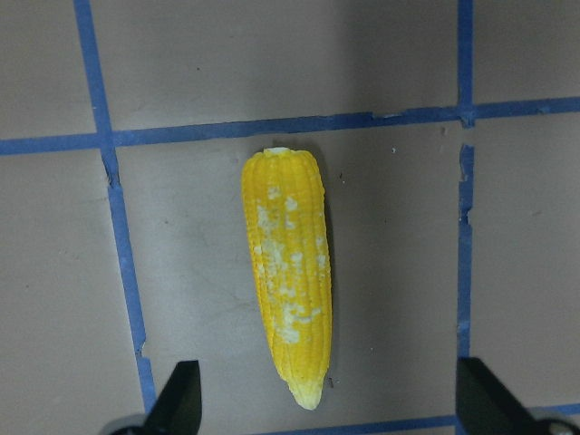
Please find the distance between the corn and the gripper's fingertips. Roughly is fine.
92 mm.
